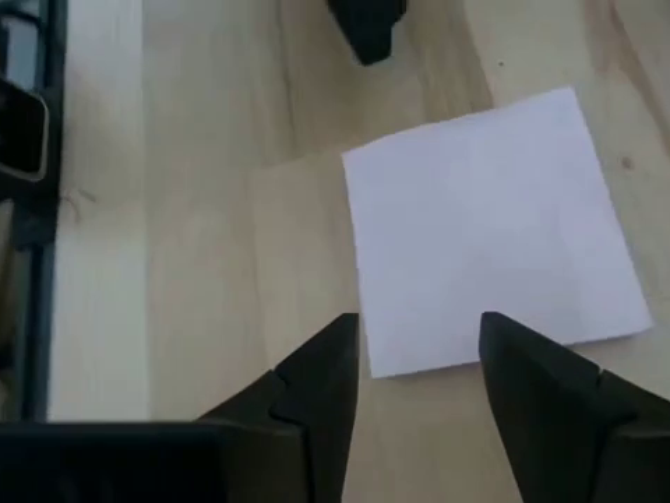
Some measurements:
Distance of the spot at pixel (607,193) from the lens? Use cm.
From the viewpoint of this photo, the spot at pixel (607,193) is 12.9 cm away.

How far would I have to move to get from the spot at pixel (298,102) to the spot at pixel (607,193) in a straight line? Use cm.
The spot at pixel (298,102) and the spot at pixel (607,193) are 11.4 cm apart.

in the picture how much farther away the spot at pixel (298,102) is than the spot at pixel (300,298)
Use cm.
The camera's distance to the spot at pixel (298,102) is greater than its distance to the spot at pixel (300,298) by 2.3 cm.

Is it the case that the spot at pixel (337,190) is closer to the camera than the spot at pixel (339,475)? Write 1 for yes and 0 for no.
0

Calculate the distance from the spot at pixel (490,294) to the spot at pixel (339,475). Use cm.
The vector from the spot at pixel (490,294) to the spot at pixel (339,475) has a length of 7.5 cm.

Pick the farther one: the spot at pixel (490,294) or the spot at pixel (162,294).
Between the spot at pixel (162,294) and the spot at pixel (490,294), the one that lies farther from the camera is the spot at pixel (162,294).

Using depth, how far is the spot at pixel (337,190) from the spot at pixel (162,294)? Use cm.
Measured point to point, the spot at pixel (337,190) and the spot at pixel (162,294) are 7.5 cm apart.

